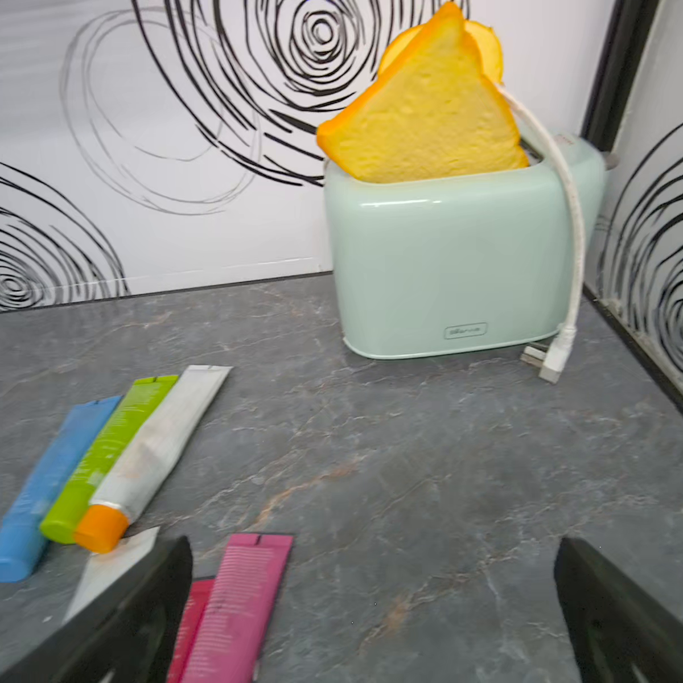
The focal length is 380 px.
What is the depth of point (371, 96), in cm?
24.4
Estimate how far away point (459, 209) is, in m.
0.280
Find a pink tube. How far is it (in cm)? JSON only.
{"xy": [241, 603], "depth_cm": 23.1}
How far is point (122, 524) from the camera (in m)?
0.272
